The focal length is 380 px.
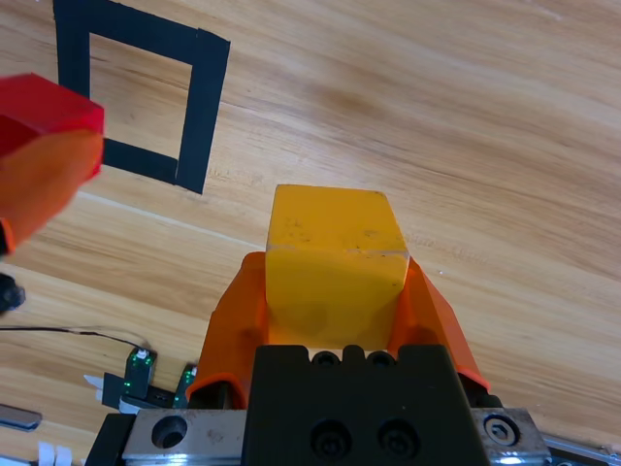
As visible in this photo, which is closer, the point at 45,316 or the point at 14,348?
the point at 45,316

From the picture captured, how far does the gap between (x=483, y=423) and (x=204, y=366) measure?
0.06 m

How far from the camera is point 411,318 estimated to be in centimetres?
10.9

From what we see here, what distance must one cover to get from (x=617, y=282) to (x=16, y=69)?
438 mm

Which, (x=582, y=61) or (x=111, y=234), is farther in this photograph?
(x=111, y=234)

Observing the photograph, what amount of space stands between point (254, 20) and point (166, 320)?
0.25 m

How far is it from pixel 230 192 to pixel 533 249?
8.67 inches

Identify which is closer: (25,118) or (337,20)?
(25,118)

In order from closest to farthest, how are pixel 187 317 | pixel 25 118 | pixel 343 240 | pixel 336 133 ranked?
1. pixel 343 240
2. pixel 25 118
3. pixel 336 133
4. pixel 187 317

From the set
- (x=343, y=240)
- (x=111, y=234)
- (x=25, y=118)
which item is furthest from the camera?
(x=111, y=234)

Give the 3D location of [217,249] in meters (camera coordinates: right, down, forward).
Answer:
(-0.071, 0.006, 0.293)

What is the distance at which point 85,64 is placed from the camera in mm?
231

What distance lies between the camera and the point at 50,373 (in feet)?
1.27

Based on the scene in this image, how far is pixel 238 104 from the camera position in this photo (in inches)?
9.30

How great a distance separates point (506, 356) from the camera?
32.7 cm

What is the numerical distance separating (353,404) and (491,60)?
0.707 ft

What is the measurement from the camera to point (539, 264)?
27.8 centimetres

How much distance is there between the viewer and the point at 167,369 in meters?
0.37

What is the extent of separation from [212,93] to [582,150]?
0.23 meters

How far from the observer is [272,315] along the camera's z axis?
4.96 inches

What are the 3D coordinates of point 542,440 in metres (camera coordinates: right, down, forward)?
(0.046, 0.040, 0.075)

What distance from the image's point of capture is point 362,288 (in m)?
0.12

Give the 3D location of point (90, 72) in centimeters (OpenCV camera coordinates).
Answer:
(-13.6, -10.5, 23.3)
